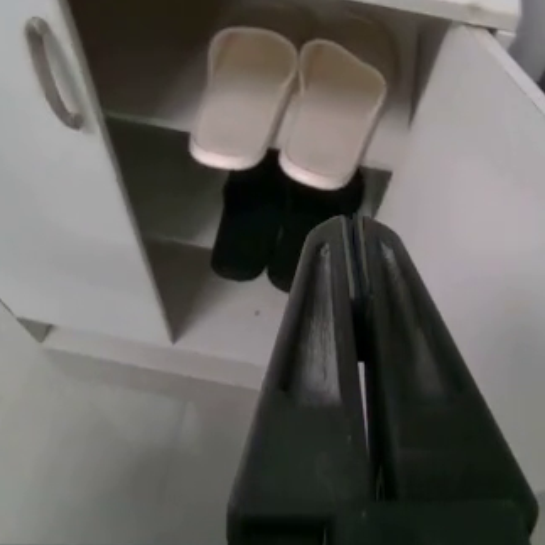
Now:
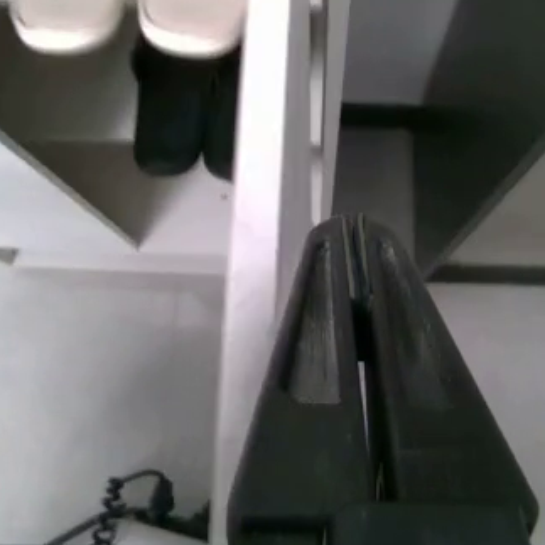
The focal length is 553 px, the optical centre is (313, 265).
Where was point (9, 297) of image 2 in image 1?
[26, 378]
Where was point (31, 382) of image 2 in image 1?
[26, 464]
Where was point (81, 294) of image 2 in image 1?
[95, 386]
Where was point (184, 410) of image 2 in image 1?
[171, 518]
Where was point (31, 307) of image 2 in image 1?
[44, 391]
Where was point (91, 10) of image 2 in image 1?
[249, 147]
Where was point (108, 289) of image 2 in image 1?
[122, 385]
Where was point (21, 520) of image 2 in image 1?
out of view
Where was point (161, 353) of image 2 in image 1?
[159, 456]
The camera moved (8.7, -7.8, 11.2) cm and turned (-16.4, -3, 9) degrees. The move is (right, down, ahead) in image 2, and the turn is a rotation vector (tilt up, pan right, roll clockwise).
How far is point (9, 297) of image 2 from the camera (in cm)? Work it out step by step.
Same point in image 1: (26, 378)
Lens distortion: small
Without the rotation = (26, 378) rotated by (16.4, 3, -9) degrees = (77, 257)
Shift in x = 77 - 9 = 68 px
Pixels from centre = 77 - 313 = -236 px
Depth = (focal length × move right - pixels from centre × move ahead) / shift = (553 × 8.7 - (-236) × 11.2) / 68 = (4811.1 - (-2643.2)) / 68 = 7454.3 / 68 = 109.6 cm
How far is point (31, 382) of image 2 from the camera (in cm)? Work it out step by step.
Same point in image 1: (26, 464)
Lens distortion: small
Without the rotation = (26, 464) rotated by (16.4, 3, -9) degrees = (99, 332)
Shift in x = 99 - 31 = 68 px
Pixels from centre = 99 - 313 = -214 px
Depth = (focal length × move right - pixels from centre × move ahead) / shift = (553 × 8.7 - (-214) × 11.2) / 68 = (4811.1 - (-2396.8)) / 68 = 7207.9 / 68 = 106.0 cm
